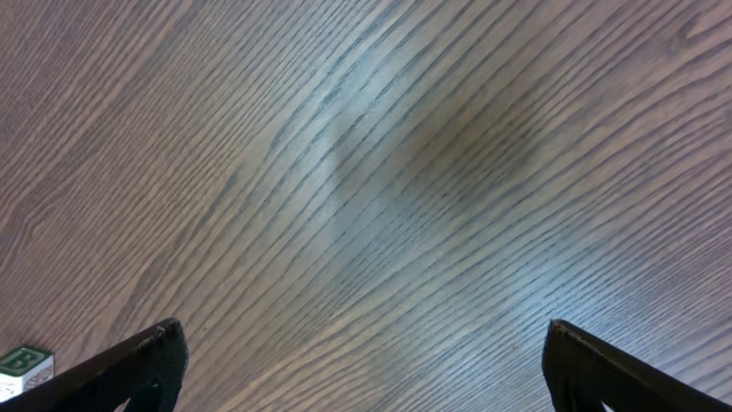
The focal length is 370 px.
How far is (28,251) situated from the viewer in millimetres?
288

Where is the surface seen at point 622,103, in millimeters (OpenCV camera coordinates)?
(147, -57, 207)

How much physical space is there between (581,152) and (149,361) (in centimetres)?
23.1

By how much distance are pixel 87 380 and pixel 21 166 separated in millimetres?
295

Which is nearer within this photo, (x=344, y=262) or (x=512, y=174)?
(x=512, y=174)

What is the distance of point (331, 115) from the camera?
0.756 ft

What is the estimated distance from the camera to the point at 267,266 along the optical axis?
0.866 feet

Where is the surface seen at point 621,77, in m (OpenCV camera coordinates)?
(0.144, -0.071, 0.204)

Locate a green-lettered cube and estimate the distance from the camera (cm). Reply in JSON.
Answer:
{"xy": [23, 365], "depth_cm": 29.6}

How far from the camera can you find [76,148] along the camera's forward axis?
0.852 feet

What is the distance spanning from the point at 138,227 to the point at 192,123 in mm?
91

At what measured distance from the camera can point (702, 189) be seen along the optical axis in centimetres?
21.3

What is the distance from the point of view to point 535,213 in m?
0.229

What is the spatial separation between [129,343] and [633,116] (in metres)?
0.253

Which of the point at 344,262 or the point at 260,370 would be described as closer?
the point at 344,262

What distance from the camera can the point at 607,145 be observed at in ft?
0.702

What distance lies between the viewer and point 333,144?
9.26 inches

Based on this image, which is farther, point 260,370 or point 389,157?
point 260,370
